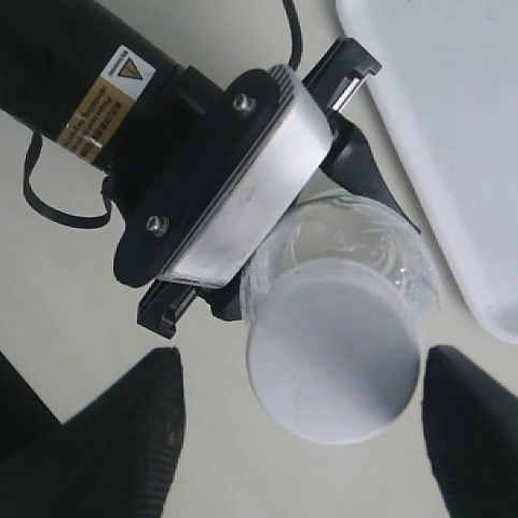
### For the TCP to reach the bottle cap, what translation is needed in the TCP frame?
Right: 0.6 centimeters, up: 0.9 centimeters, back: 0.1 centimeters

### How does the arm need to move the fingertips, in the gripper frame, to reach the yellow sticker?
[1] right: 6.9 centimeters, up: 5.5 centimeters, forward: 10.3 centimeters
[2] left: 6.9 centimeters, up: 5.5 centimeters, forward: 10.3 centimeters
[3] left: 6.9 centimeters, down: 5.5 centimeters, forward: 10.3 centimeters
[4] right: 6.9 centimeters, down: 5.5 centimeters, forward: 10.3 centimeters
[2] left: 6.9 centimeters, up: 5.5 centimeters, forward: 10.3 centimeters

